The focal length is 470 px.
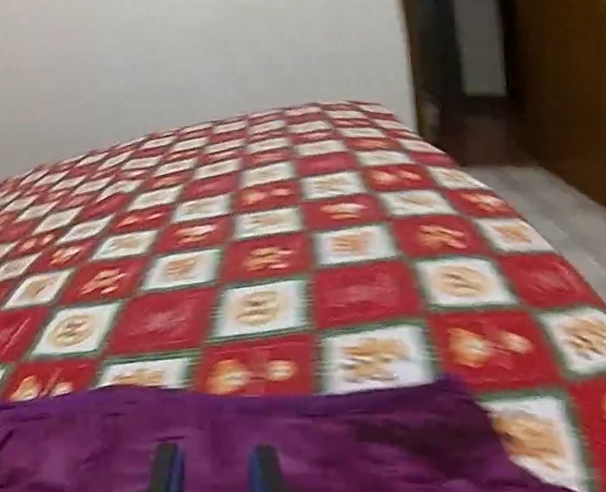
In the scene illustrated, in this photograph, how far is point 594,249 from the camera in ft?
5.375

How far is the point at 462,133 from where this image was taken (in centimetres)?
275.2

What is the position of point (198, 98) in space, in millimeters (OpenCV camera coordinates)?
(-413, -641, 1895)

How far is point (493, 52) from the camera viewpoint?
2.812 metres

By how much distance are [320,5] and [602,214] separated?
5.096 ft

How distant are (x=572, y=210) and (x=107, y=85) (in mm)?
2127

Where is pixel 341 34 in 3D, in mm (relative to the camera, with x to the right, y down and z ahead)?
(200, -925, 1901)

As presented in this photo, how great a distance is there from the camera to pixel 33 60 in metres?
1.657

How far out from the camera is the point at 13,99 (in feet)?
5.530

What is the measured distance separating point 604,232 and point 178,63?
192.9 centimetres

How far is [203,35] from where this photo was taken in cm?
179.7

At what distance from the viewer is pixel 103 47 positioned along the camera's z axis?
1719 millimetres

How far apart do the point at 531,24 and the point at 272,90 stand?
4.819ft

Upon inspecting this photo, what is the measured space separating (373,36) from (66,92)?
1330 mm

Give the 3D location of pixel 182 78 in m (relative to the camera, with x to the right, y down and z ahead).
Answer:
(-0.469, -0.720, 1.847)

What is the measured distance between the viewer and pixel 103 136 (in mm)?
1859

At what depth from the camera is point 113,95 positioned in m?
1.808
